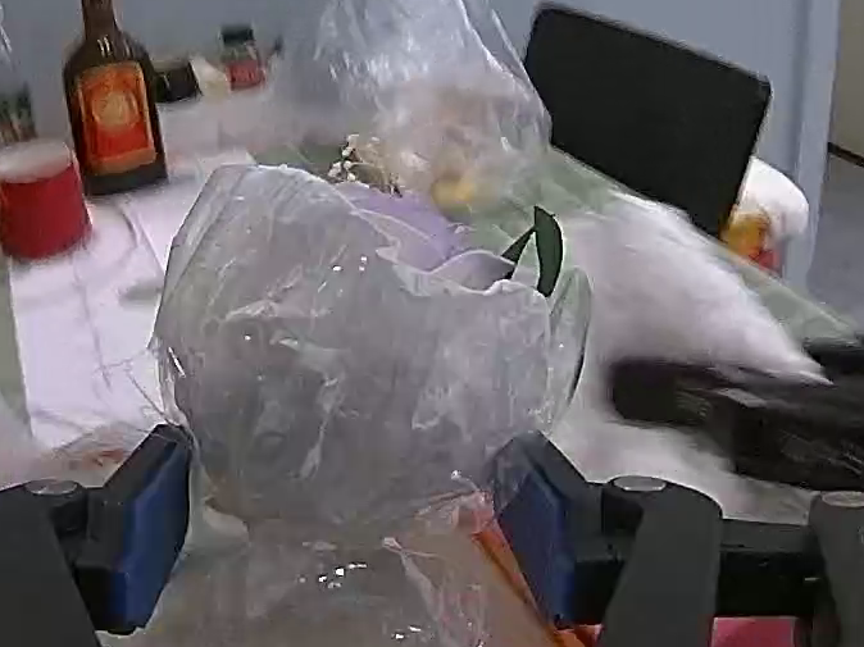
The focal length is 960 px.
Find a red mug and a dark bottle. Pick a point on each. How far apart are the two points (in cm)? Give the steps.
Red mug: pixel (45, 215), depth ≈ 86.7 cm
Dark bottle: pixel (109, 82), depth ≈ 95.5 cm
Offset in the image plane ≈ 14.2 cm
Depth offset = 95.5 − 86.7 = 8.8 cm
Straight-line distance = √(offset in the image plane² + depth offset²) = √(14.2² + 8.8²) = 16.7 cm
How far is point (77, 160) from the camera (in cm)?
97.9
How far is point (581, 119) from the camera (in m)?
1.058
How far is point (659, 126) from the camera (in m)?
0.935
